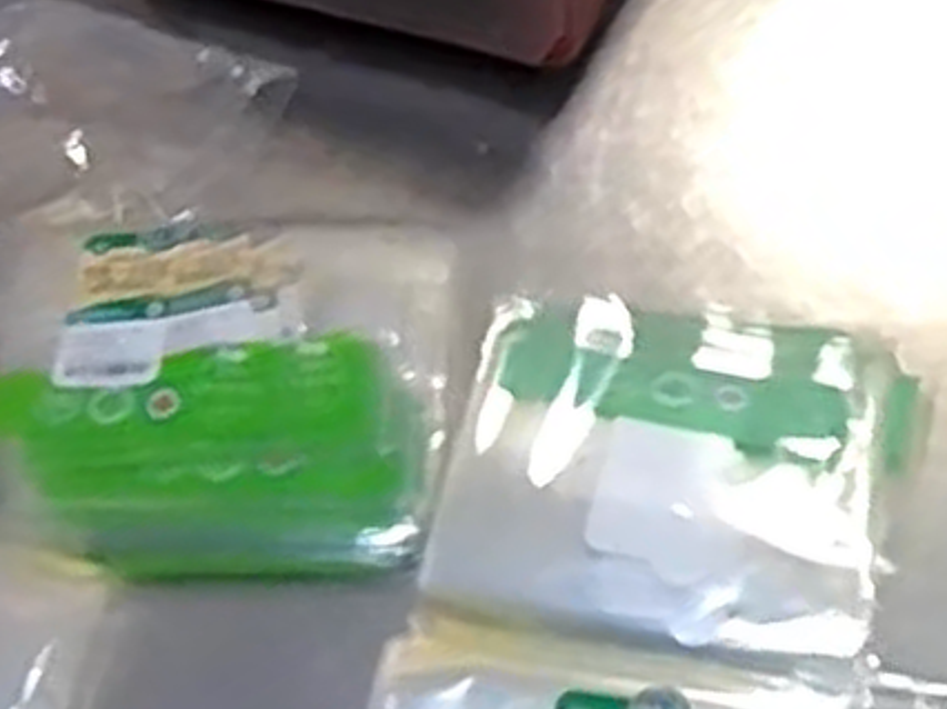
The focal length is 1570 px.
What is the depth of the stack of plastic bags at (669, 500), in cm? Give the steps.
Edge pixels: (453, 444), (885, 516)
True size ≈ 21.7 cm
Size in the image = √((885 - 453)² + (516 - 444)²) = 438 px
Depth = focal length × true size / size in the image = 1570 × 21.7 / 438 = 77.8 cm
